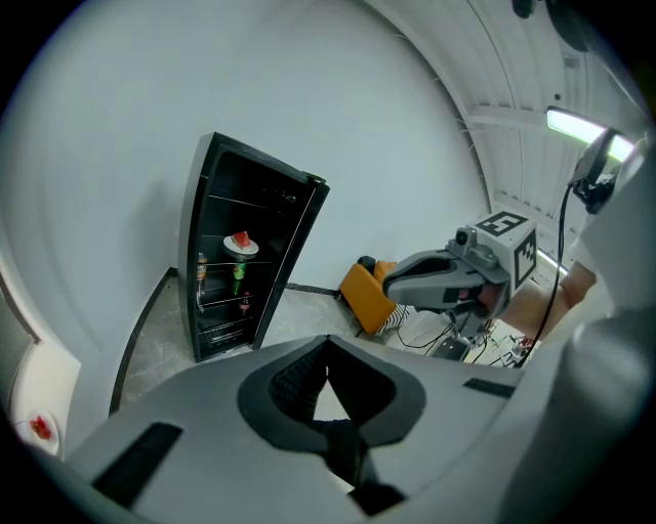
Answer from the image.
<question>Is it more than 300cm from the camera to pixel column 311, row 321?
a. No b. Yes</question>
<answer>a. No</answer>
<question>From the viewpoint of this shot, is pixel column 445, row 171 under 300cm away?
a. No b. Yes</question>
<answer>b. Yes</answer>
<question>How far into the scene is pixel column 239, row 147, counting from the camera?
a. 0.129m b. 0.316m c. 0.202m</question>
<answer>b. 0.316m</answer>
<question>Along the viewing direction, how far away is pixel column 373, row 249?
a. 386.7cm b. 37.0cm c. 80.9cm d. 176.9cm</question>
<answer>d. 176.9cm</answer>
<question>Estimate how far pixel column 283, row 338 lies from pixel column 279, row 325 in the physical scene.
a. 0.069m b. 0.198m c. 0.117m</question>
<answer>c. 0.117m</answer>
